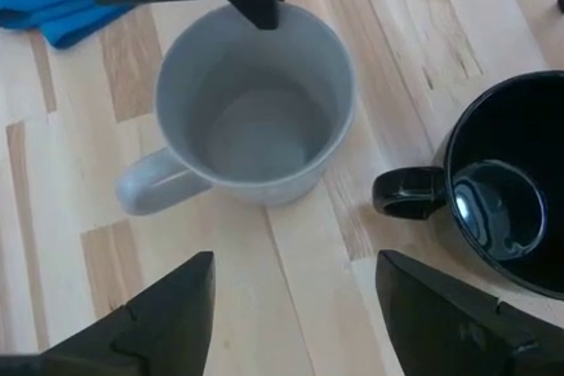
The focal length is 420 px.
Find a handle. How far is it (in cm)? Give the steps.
Pixel: (151, 185)
Opposite edges: (119, 198), (186, 168)
Span in the image = √((186 - 119)² + (198 - 168)²) = 73 px
True span ≈ 3.7 cm
Depth = focal length × true span / span in the image = 420 × 3.7 / 73 = 21.3 cm
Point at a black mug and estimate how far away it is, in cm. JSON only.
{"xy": [545, 185], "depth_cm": 26.3}
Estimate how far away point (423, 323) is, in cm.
8.2
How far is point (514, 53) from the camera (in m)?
0.299
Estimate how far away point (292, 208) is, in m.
0.291
